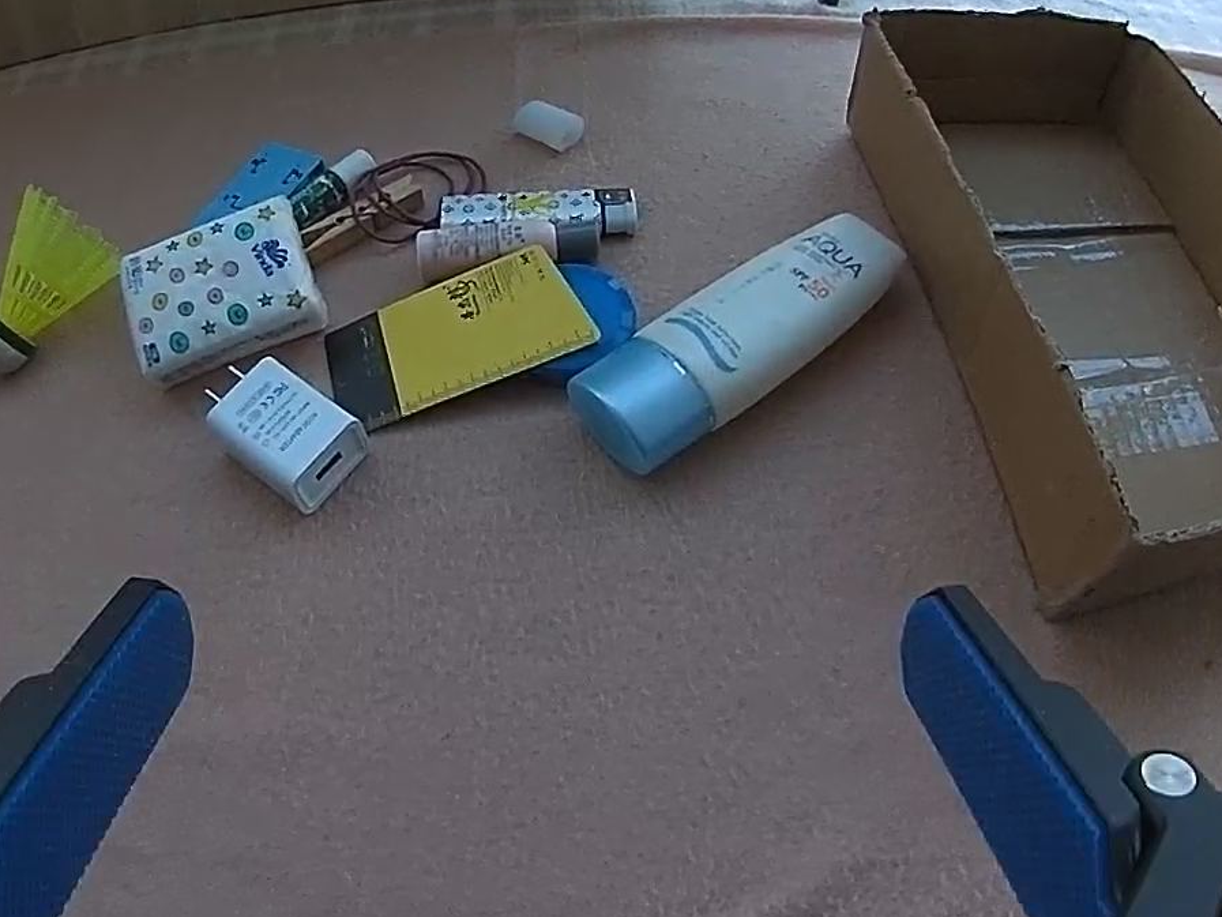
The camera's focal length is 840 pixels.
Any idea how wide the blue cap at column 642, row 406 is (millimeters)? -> I'd say 37 mm.
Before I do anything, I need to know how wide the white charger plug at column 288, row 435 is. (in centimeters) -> Best guess: 3.7 cm.
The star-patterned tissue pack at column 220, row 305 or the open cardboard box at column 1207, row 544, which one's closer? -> The open cardboard box, by the look of it.
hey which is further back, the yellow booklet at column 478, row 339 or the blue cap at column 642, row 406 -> I'd go with the yellow booklet.
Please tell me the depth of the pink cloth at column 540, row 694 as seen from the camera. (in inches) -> The pink cloth at column 540, row 694 sits about 9.3 in away.
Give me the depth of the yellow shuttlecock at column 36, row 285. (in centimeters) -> Looks like 31.7 cm.
